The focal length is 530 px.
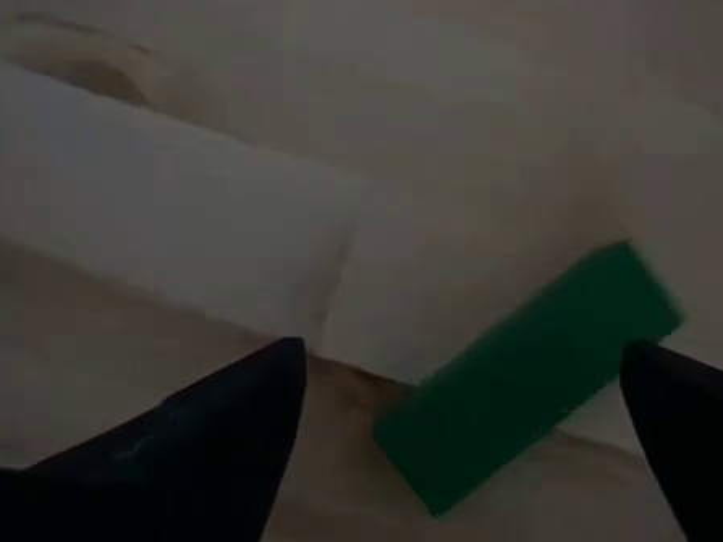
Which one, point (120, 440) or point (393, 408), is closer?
point (120, 440)

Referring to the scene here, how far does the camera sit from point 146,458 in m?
0.06

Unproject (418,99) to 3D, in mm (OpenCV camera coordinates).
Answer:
(15, -45, 135)

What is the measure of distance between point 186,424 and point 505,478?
0.301 ft

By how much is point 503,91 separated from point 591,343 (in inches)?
2.71

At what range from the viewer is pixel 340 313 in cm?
13.4

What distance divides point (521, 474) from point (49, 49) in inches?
6.36

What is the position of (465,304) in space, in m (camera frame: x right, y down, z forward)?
(0.027, 0.009, 0.133)

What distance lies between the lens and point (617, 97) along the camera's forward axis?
0.13 m

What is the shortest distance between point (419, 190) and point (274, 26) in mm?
57

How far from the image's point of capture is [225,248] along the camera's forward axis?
0.14m

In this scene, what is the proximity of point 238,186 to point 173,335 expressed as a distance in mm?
41

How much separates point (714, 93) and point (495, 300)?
0.272 feet

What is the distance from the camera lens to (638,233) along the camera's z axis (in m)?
0.13

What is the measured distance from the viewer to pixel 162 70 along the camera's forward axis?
138 millimetres

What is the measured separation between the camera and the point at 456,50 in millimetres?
135

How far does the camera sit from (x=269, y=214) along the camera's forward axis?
0.14 meters

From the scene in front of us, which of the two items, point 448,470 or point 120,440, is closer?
point 120,440

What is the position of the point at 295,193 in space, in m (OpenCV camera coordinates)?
(-0.016, -0.020, 0.136)

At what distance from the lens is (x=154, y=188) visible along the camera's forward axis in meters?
0.14
